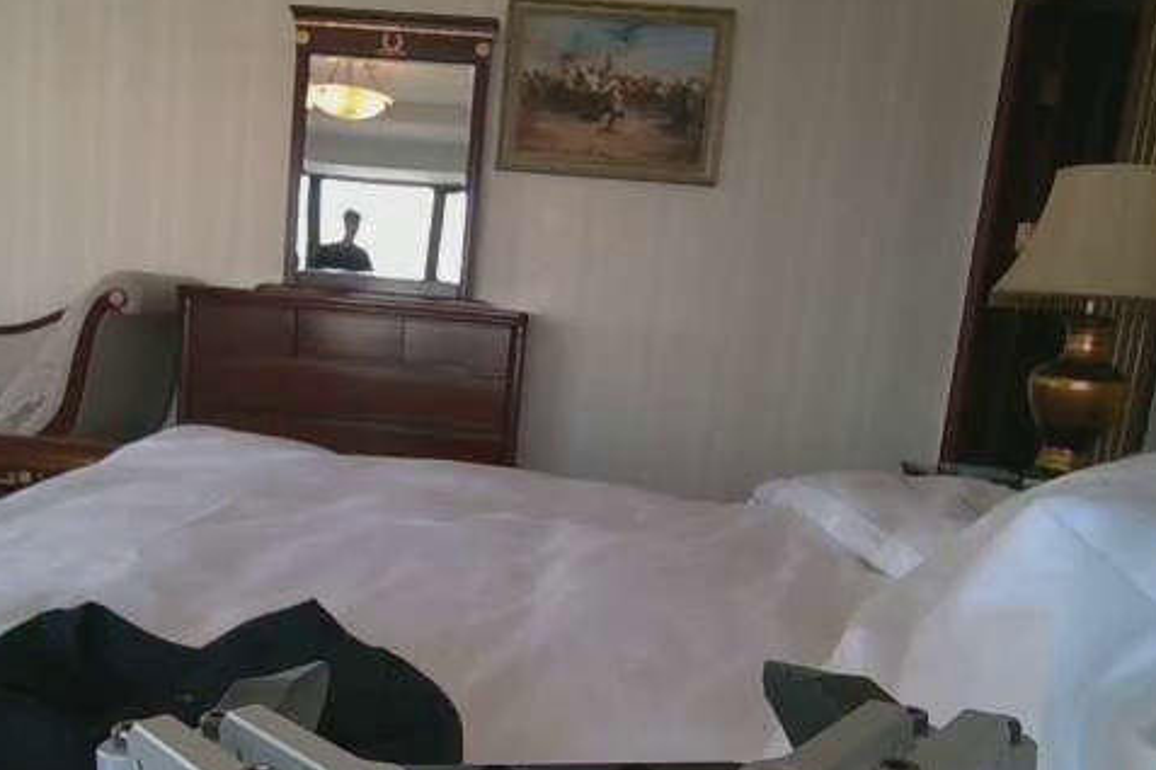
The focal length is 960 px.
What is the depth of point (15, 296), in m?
3.588
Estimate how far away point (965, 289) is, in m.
3.373
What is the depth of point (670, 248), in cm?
342.3
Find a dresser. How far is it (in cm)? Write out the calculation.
Location: (342, 371)
Opposite edges: (182, 360), (521, 385)
Apparent size = √((521 - 182)² + (385 - 360)²) = 340 px
Actual size ≈ 110.0 cm
Distance from the camera = focal length · actual size / apparent size = 960 · 110.0 / 340 = 310.6 cm
